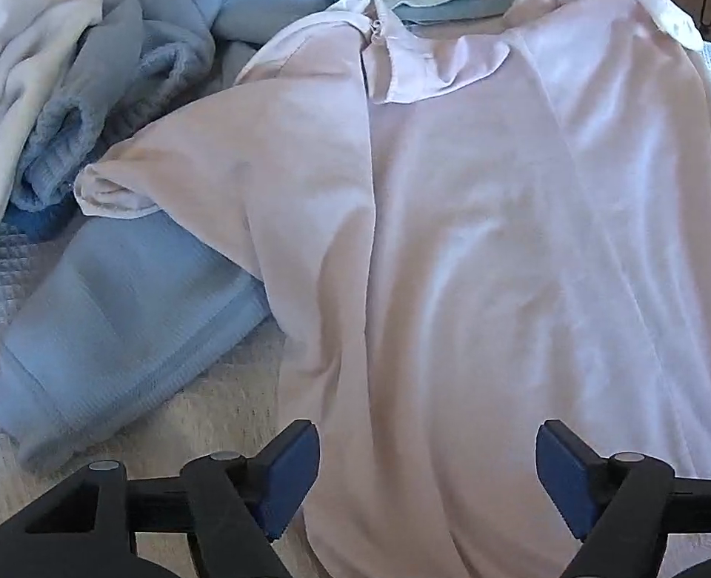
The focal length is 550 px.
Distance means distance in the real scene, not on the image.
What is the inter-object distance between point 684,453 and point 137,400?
248 mm

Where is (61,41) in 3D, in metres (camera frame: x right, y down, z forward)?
(-0.169, -0.138, 0.259)

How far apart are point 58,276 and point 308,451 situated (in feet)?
0.602

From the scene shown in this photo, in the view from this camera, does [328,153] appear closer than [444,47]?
Yes

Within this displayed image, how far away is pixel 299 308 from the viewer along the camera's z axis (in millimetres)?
237

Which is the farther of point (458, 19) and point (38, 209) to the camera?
point (458, 19)

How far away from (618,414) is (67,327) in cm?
25.2

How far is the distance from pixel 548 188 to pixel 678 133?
0.300 feet

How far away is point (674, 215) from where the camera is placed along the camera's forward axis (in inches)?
10.26

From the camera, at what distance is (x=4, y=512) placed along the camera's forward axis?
21.1cm

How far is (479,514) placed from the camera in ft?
0.702

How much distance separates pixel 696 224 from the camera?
0.257 m

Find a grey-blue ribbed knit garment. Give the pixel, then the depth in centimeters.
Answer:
(124, 317), 24.0 centimeters

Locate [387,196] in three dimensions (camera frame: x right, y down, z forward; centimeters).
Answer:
(1.6, -4.8, 28.4)

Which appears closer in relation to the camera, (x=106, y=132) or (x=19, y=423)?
(x=19, y=423)

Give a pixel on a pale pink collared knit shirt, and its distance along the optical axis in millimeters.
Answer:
[517,221], 271 millimeters

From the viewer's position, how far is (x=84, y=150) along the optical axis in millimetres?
253

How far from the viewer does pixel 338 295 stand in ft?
0.801

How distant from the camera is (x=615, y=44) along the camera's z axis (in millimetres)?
279
